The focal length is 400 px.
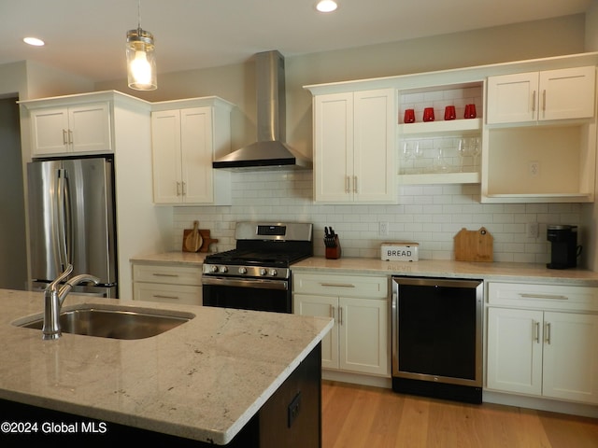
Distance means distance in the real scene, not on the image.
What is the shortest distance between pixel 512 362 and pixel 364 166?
175cm

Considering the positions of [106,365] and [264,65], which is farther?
[264,65]

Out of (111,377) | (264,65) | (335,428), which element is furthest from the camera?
(264,65)

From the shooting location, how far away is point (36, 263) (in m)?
3.65

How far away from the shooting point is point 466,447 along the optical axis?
7.66 ft

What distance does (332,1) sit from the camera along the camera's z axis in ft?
8.77

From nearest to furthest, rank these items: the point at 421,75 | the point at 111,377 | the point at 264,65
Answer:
the point at 111,377 → the point at 421,75 → the point at 264,65

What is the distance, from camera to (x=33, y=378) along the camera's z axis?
1149 mm

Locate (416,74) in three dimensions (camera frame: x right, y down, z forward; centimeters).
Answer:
(90, -115, 309)

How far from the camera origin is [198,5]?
273 cm

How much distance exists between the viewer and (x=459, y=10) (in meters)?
2.85

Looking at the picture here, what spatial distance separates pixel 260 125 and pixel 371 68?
110cm

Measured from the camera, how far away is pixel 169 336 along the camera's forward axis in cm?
149

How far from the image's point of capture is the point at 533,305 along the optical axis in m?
2.63

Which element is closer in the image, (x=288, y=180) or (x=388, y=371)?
(x=388, y=371)

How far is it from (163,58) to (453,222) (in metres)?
3.00

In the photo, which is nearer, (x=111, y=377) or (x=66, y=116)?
(x=111, y=377)

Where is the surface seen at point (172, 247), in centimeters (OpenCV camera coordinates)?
(-135, 25, 427)

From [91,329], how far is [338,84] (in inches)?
97.3

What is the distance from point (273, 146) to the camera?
11.4 ft

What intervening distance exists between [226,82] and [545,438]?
3813 mm

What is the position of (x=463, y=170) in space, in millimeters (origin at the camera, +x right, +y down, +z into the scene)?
(1330, -433, 3240)

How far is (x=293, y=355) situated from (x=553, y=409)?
239 cm
